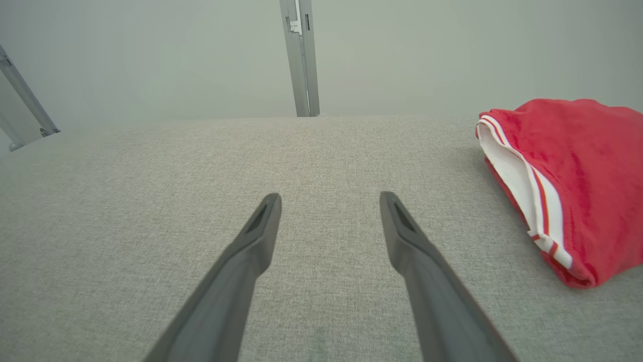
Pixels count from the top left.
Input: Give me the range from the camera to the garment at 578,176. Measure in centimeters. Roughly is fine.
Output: 19 cm
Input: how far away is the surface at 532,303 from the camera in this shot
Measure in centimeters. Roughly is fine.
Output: 16 cm
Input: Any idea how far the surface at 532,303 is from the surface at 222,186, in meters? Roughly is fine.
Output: 0.29 m
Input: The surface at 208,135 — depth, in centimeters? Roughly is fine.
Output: 39 cm
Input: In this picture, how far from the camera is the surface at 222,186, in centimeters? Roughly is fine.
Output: 28 cm
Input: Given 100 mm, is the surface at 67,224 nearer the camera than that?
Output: no
